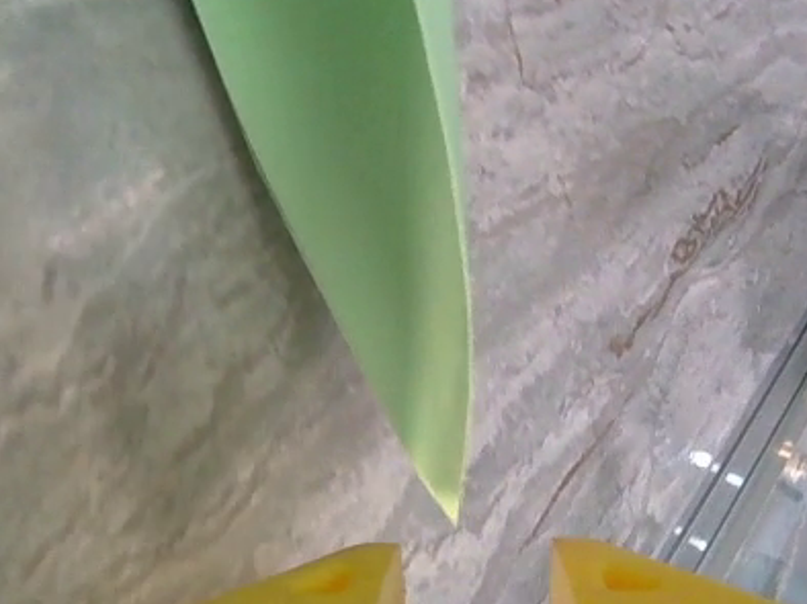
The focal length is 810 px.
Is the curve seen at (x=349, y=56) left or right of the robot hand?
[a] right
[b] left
b

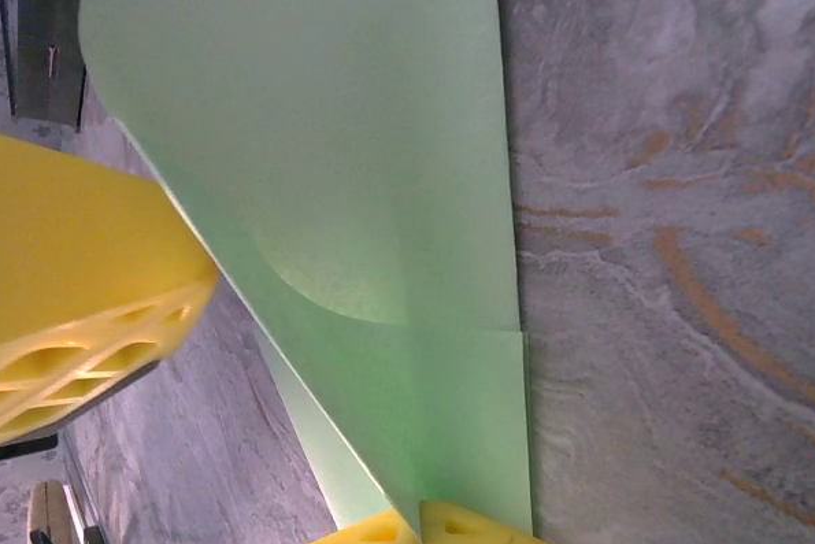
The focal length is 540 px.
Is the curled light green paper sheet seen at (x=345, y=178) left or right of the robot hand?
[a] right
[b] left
b

